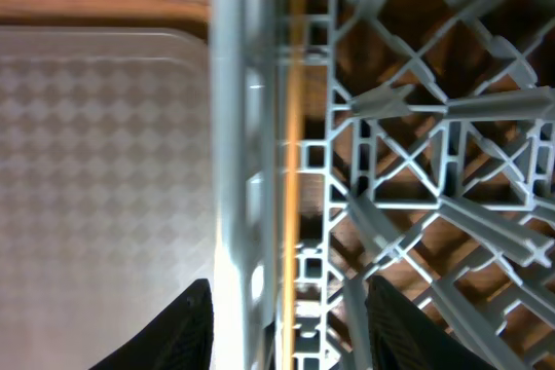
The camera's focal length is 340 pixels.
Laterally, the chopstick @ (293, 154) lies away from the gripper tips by 1 mm right.
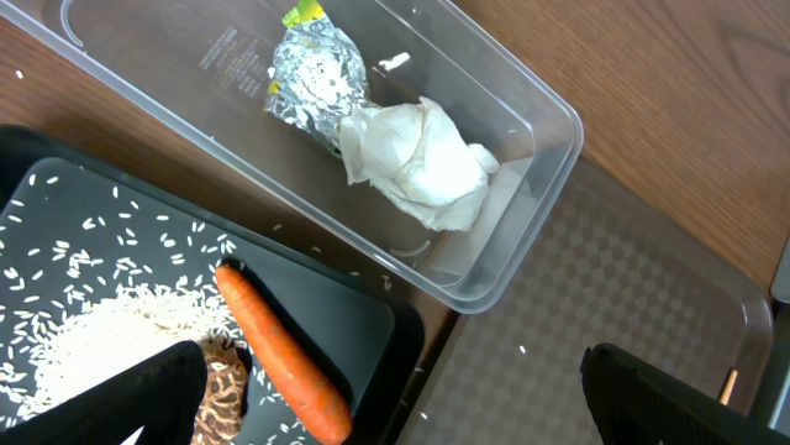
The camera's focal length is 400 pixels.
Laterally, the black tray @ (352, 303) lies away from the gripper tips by 32 mm left.
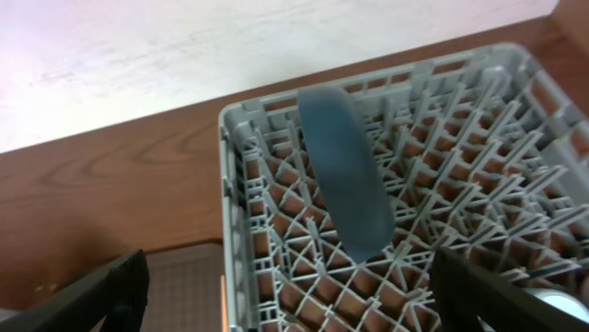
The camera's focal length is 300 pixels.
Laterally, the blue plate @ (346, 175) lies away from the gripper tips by 43 mm right.
